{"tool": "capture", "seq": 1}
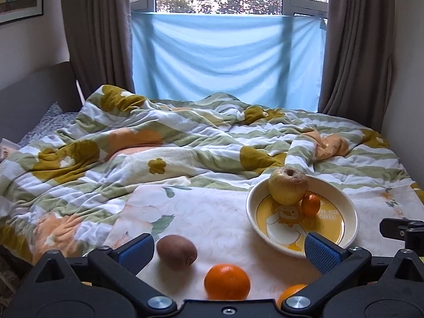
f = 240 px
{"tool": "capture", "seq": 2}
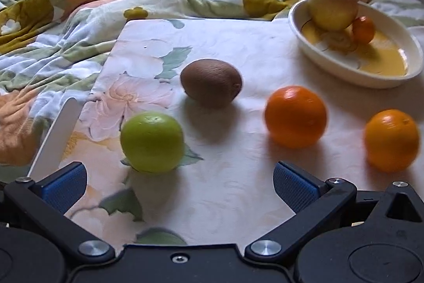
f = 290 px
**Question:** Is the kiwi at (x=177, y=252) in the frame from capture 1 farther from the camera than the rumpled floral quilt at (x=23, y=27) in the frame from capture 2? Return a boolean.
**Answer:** False

